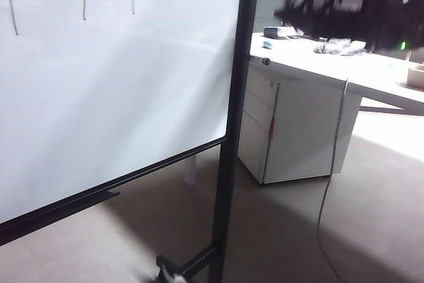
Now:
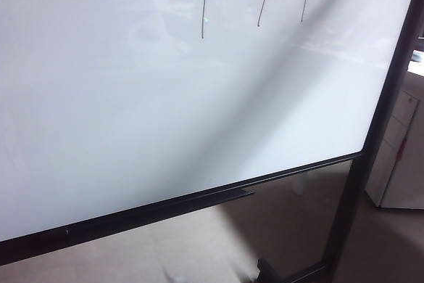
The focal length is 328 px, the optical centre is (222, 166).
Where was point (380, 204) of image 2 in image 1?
[262, 182]
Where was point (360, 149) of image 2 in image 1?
[223, 135]
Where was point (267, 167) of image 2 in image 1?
[131, 164]
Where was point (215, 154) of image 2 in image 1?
[65, 158]
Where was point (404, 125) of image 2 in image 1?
[270, 108]
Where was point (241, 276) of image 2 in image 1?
[142, 278]
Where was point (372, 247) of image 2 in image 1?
[260, 220]
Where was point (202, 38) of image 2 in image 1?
[17, 34]
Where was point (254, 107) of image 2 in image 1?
[101, 104]
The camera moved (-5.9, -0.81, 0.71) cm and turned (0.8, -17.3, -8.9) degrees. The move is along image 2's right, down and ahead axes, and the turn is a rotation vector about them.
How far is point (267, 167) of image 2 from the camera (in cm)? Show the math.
Match in image 1: (131, 164)
Lens distortion: small
With the camera's turn undone = (131, 164) rotated by (-0.8, 17.3, 8.9) degrees = (233, 163)
Parallax in x = 233 - 267 = -34 px
Pixels from centre = 233 - 222 = 11 px
Depth = (focal length * move right - pixels from centre * move ahead) / parallax = (328 * (-5.9) - 11 * 0.71) / (-34) = (-1935.2 - 7.81) / (-34) = -1943.01 / (-34) = 57.1 cm
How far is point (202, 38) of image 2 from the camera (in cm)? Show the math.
Match in image 1: (17, 34)
Lens distortion: small
With the camera's turn undone = (17, 34) rotated by (-0.8, 17.3, 8.9) degrees = (155, 35)
Parallax in x = 155 - 202 = -47 px
Pixels from centre = 155 - 222 = -67 px
Depth = (focal length * move right - pixels from centre * move ahead) / parallax = (328 * (-5.9) - (-67) * 0.71) / (-47) = (-1935.2 - (-47.57)) / (-47) = -1887.63 / (-47) = 40.2 cm
